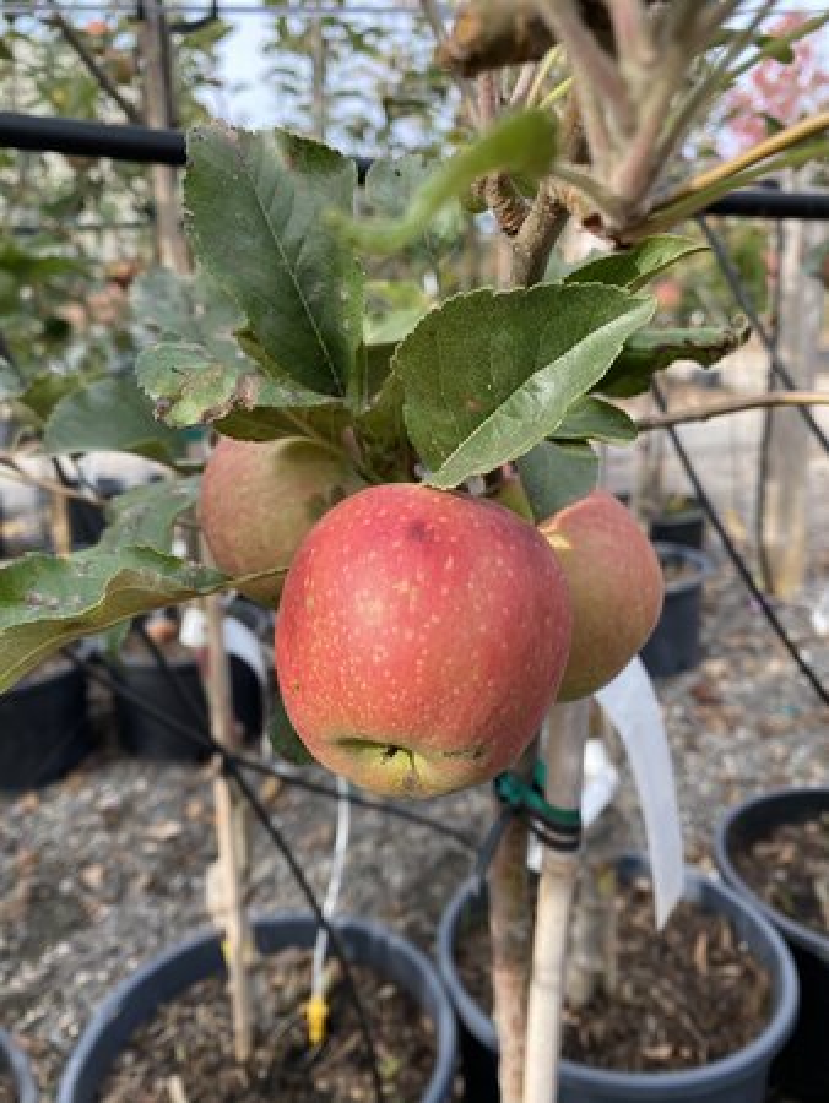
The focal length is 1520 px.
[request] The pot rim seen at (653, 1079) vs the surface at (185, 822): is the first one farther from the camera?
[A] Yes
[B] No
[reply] [B]
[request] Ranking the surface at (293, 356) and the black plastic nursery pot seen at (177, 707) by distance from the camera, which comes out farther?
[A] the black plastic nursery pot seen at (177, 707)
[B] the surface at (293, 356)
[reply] [A]
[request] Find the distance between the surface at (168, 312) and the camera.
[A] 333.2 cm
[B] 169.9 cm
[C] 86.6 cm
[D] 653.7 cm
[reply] [C]
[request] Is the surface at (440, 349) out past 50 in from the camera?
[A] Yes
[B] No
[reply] [B]
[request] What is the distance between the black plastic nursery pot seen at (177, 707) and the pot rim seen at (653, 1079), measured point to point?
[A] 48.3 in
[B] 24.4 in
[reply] [A]
